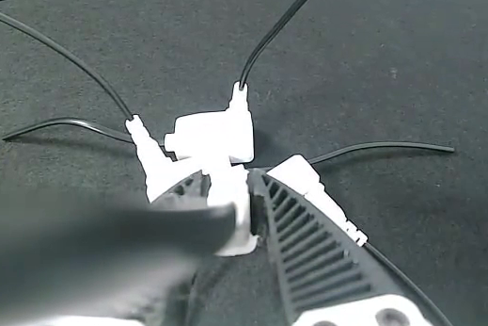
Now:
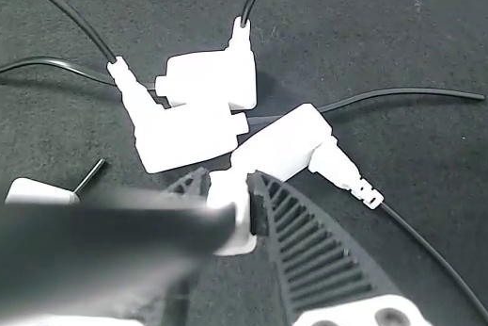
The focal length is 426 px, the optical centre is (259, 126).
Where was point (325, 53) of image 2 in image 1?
[314, 113]
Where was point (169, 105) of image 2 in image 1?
[176, 159]
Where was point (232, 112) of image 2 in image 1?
[232, 164]
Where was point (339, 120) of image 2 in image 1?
[327, 170]
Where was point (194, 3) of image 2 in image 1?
[199, 71]
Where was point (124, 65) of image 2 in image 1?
[140, 122]
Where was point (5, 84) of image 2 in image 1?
[29, 142]
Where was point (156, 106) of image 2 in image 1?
[166, 159]
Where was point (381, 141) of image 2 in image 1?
[365, 189]
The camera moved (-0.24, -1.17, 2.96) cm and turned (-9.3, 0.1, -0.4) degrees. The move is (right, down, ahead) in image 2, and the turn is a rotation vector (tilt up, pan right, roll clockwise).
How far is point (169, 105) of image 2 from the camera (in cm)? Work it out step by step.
Same point in image 1: (176, 159)
Lens distortion: small
With the camera's turn undone = (176, 159) rotated by (9.3, -0.1, 0.4) degrees = (175, 89)
Shift in y = 89 − 105 = -16 px
Pixels from centre = 89 − 126 = -37 px
Depth = (focal length × move down − pixels from centre × move ahead) ÷ shift = (426 × (-1.17) − (-37) × 2.96) ÷ (-16) = (-498.42 − (-109.52)) ÷ (-16) = -388.9 ÷ (-16) = 24.3 cm
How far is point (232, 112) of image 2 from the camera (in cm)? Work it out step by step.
Same point in image 1: (232, 164)
Lens distortion: small
With the camera's turn undone = (232, 164) rotated by (9.3, -0.1, 0.4) degrees = (231, 95)
Shift in y = 95 − 112 = -17 px
Pixels from centre = 95 − 126 = -31 px
Depth = (focal length × move down − pixels from centre × move ahead) ÷ shift = (426 × (-1.17) − (-31) × 2.96) ÷ (-17) = (-498.42 − (-91.76)) ÷ (-17) = -406.66 ÷ (-17) = 23.9 cm
